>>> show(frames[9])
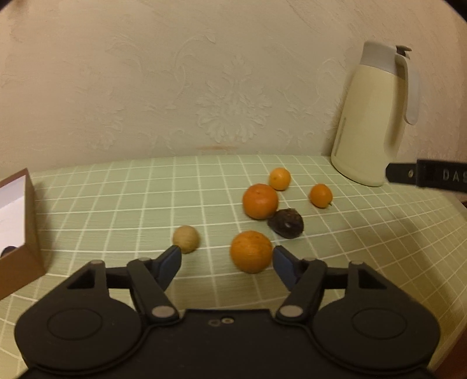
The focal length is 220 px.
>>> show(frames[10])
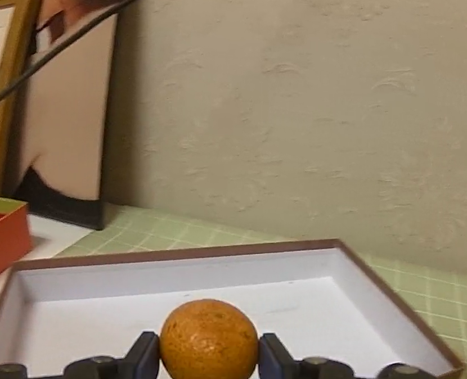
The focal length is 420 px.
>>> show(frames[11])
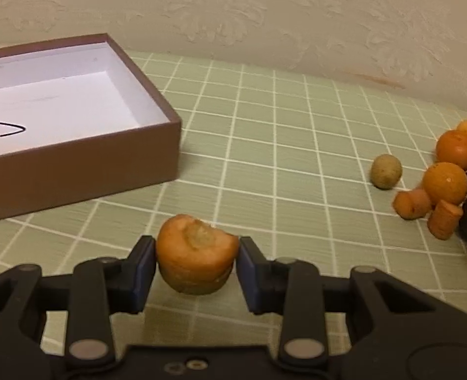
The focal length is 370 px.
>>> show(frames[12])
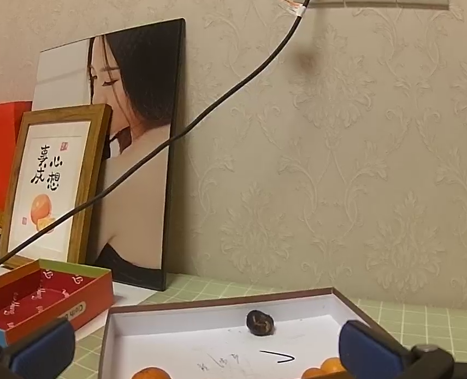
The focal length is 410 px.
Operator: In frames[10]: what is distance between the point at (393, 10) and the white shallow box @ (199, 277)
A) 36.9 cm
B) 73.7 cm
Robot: A) 36.9 cm
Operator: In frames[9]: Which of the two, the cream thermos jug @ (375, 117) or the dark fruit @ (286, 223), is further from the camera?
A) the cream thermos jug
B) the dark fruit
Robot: A) the cream thermos jug
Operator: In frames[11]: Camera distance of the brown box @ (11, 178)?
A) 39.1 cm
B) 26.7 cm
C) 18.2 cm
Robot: C) 18.2 cm
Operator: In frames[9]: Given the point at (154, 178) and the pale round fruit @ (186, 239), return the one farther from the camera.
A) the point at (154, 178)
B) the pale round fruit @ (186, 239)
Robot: A) the point at (154, 178)
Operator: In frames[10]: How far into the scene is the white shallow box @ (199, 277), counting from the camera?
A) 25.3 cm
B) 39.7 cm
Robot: B) 39.7 cm
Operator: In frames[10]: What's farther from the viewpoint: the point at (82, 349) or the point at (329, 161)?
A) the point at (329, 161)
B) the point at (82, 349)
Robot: A) the point at (329, 161)
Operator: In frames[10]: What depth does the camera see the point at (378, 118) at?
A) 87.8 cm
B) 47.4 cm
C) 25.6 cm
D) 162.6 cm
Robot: B) 47.4 cm
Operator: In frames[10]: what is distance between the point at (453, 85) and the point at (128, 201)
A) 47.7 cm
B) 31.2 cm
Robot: A) 47.7 cm
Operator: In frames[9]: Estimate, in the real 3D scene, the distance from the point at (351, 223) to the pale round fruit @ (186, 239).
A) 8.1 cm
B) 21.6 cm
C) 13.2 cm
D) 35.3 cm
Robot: B) 21.6 cm
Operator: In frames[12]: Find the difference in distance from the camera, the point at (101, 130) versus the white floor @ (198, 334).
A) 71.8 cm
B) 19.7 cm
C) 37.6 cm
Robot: B) 19.7 cm
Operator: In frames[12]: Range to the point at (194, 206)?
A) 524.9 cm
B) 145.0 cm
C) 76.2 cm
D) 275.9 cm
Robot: C) 76.2 cm
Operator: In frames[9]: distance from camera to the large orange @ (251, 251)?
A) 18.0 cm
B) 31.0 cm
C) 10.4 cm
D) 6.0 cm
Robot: A) 18.0 cm
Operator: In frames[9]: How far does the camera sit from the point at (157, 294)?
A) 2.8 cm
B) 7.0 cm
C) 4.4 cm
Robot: B) 7.0 cm
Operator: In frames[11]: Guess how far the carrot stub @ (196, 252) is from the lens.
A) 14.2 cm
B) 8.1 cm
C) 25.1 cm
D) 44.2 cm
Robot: A) 14.2 cm
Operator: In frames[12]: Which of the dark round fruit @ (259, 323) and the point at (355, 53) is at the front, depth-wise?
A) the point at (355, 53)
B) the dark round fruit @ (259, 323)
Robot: B) the dark round fruit @ (259, 323)
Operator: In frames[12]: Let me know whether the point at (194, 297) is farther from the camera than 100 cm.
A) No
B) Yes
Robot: A) No
